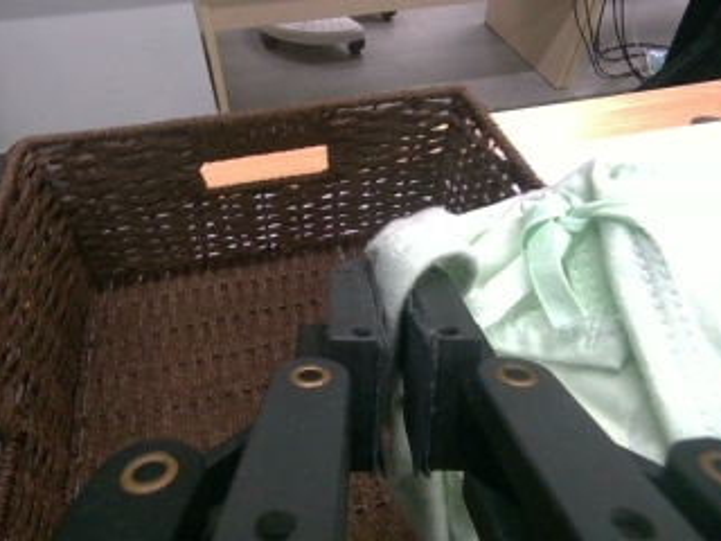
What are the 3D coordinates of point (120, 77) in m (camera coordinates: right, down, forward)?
(-0.639, -0.513, 1.259)

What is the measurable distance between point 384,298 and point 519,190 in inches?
7.36

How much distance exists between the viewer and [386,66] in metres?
1.825

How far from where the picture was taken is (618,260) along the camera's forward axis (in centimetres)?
9.6

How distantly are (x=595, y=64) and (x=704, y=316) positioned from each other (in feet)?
6.604

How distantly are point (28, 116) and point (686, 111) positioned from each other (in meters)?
1.452

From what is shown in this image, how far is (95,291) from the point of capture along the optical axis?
32.7 cm

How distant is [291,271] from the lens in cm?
35.0

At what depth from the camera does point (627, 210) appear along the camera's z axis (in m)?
0.098

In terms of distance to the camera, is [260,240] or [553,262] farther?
[260,240]

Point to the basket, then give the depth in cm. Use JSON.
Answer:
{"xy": [79, 226], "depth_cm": 29.9}

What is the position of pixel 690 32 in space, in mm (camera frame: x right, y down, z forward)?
(915, -662, 1407)

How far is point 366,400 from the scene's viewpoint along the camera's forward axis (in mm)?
81

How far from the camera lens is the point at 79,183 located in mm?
279

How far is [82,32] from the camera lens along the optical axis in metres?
1.154

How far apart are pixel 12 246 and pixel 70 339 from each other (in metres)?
0.073

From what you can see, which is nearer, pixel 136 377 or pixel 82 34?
pixel 136 377

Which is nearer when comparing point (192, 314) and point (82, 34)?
point (192, 314)
